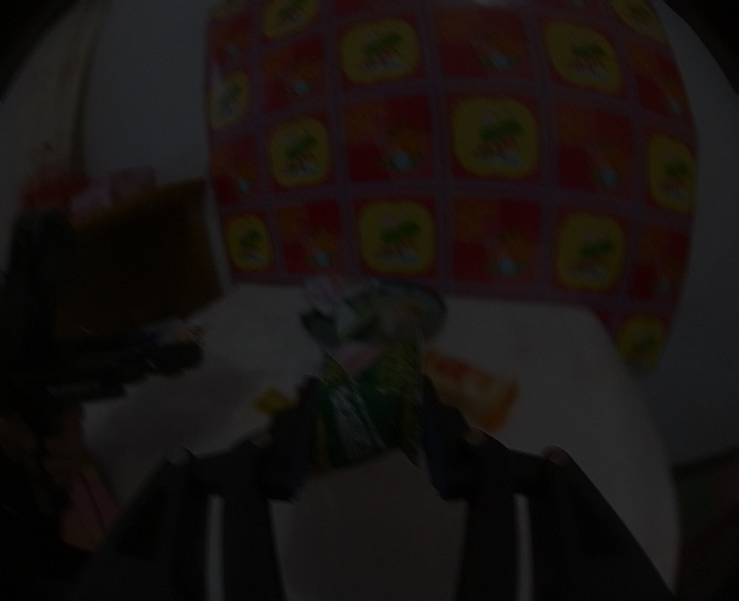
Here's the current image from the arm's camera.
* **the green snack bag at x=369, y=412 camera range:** 0.095 meters
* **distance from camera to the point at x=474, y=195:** 0.342 meters
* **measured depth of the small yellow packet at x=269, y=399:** 0.215 meters
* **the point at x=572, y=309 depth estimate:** 0.324 meters
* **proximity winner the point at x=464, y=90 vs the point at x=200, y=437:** The point at x=200, y=437
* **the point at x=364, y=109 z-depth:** 0.331 meters
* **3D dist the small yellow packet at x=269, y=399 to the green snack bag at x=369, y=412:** 0.150 meters
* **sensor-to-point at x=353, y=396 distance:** 0.098 meters
